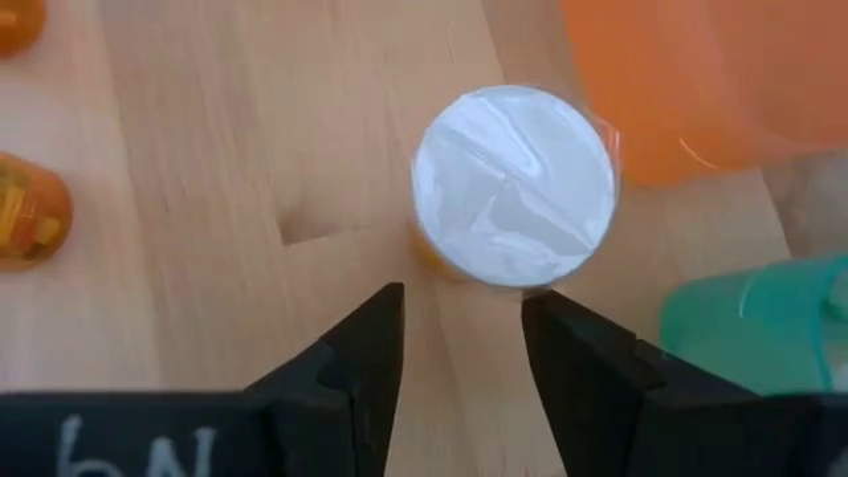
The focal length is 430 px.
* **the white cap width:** 4.3 cm
